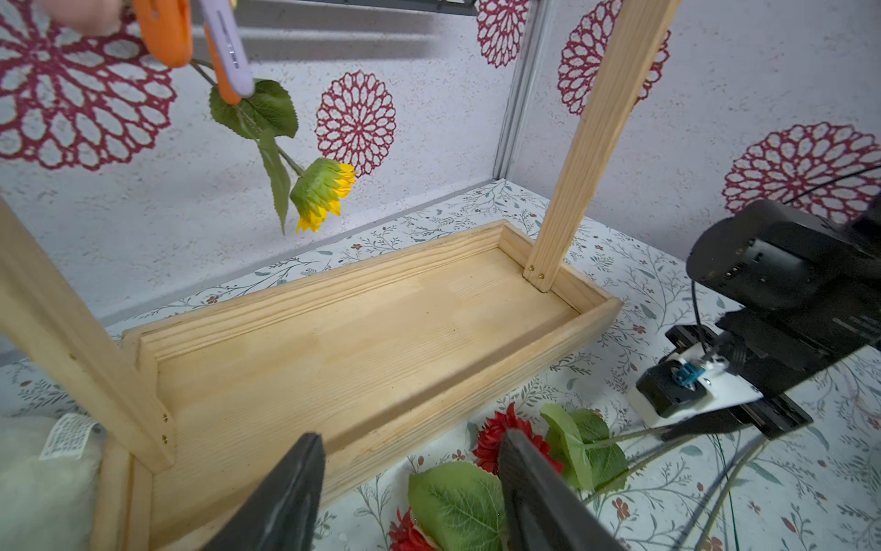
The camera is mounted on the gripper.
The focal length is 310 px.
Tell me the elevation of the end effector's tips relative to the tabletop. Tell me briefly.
The tips are 22.3cm up.
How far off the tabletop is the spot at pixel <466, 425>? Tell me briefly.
It's 0.0cm up.
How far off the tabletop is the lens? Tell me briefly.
The camera is at 32.2cm.
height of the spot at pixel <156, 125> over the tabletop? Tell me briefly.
It's 20.0cm up.
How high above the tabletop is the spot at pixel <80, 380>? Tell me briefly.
Its height is 13.5cm.
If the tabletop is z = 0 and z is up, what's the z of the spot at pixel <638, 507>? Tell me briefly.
It's 0.0cm up.
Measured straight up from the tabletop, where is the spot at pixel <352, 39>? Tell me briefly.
It's 28.4cm up.
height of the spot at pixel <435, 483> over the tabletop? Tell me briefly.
Its height is 4.6cm.
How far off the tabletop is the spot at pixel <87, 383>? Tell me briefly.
It's 13.1cm up.
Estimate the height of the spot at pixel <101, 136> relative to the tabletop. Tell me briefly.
Its height is 19.8cm.
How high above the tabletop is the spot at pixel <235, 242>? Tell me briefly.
It's 2.5cm up.
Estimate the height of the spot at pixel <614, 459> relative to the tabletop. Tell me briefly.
Its height is 3.2cm.
